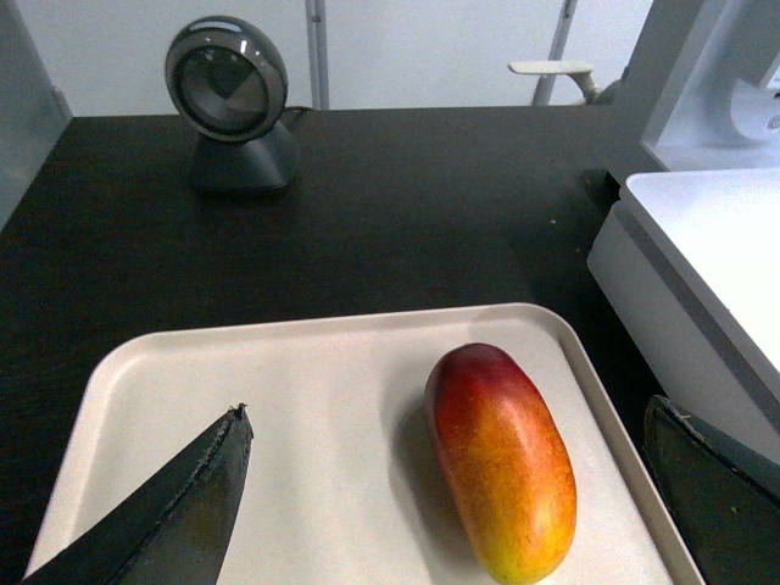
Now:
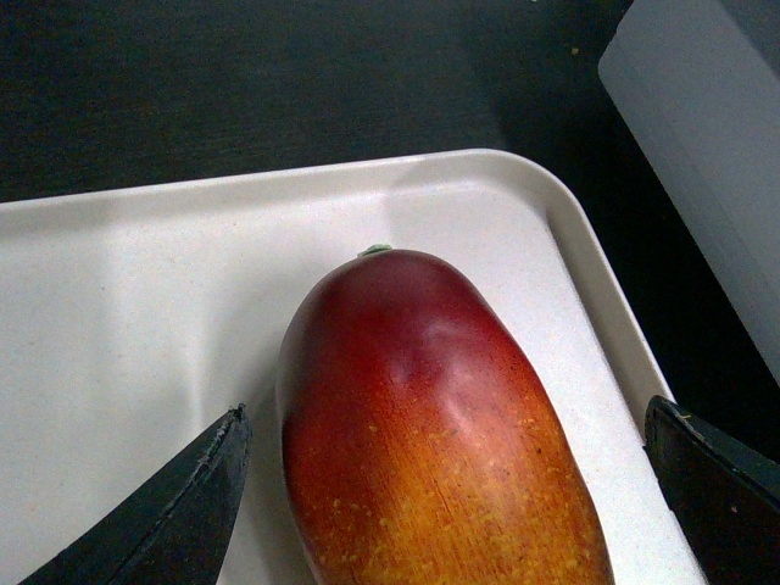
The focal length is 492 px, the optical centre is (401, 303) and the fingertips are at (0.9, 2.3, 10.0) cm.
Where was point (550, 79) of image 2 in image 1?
[560, 268]
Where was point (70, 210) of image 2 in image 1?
[312, 326]
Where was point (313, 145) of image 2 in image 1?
[431, 299]
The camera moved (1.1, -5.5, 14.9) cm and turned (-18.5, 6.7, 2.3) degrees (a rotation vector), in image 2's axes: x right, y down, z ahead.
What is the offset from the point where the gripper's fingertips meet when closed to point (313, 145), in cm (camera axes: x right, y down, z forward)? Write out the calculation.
Same point in image 1: (431, 299)
Lens distortion: small
With the camera's turn undone = (431, 299) rotated by (18.5, -6.7, -2.3) degrees = (369, 134)
Shift in x = 369 - 313 = 56 px
Pixels from centre = 369 - 401 = -32 px
Depth = (focal length * move right - pixels from centre * move ahead) / shift = (492 * 1.1 - (-32) * 14.9) / 56 = (541.2 - (-476.8)) / 56 = 1018 / 56 = 18.2 cm
Right of the camera = (x - centre x) * depth / focal length = (313 - 401) * 18.2 / 492 = -3.3 cm
Down from the camera = (y - centre y) * depth / focal length = (145 - 303) * 18.2 / 492 = -5.8 cm
From the fingertips = (right, down, depth) - fingertips = (-3.3, -5.8, 18.2) - (0.9, 2.3, 10.0) = (-4.2, -8.1, 8.2) cm
Would closing now pinch that exact spot? no
